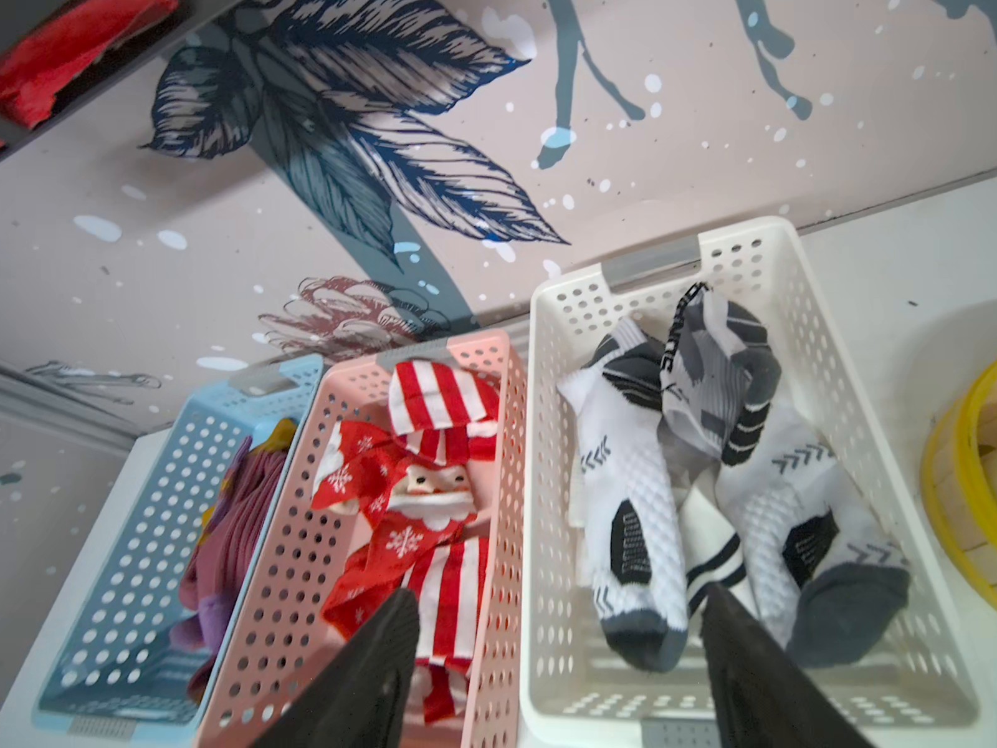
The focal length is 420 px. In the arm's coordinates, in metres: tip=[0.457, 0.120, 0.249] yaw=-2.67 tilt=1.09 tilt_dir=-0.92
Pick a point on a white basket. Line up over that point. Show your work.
White basket: pixel (589, 699)
Going straight down, the gripper lands at: (662, 649)
Error right in the picture ≈ -0.048 m
Error up in the picture ≈ -0.022 m
Picture right, in the arm's axes = (cos(yaw), sin(yaw)) = (cos(-2.67), sin(-2.67)) = (-0.891, -0.454)
Picture up, in the arm's axes = (-sin(yaw), cos(yaw)) = (0.454, -0.891)
Move = error right × picture right + error up × picture up = -0.048 × (-0.891, -0.454) + (-0.022) × (0.454, -0.891) = (0.033, 0.041) m
Goal = tip + move = (0.457, 0.120) + (0.033, 0.041) = (0.490, 0.161) m
Length of the move = √(0.033² + 0.041²) = 0.053 m
Lined up to begin with (within 0.02 m)? 0.053 ≥ 0.02, so no
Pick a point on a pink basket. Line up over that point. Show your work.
Pink basket: pixel (282, 647)
Going straight down, the gripper lands at: (662, 649)
Error right in the picture ≈ -0.306 m
Error up in the picture ≈ 0.005 m
Picture right, in the arm's axes = (cos(yaw), sin(yaw)) = (cos(-2.67), sin(-2.67)) = (-0.891, -0.454)
Picture up, in the arm's axes = (-sin(yaw), cos(yaw)) = (0.454, -0.891)
Move = error right × picture right + error up × picture up = -0.306 × (-0.891, -0.454) + 0.005 × (0.454, -0.891) = (0.275, 0.134) m
Goal = tip + move = (0.457, 0.120) + (0.275, 0.134) = (0.732, 0.254) m
Length of the move = √(0.275² + 0.134²) = 0.306 m
Lined up to begin with (within 0.02 m)? 0.306 ≥ 0.02, so no
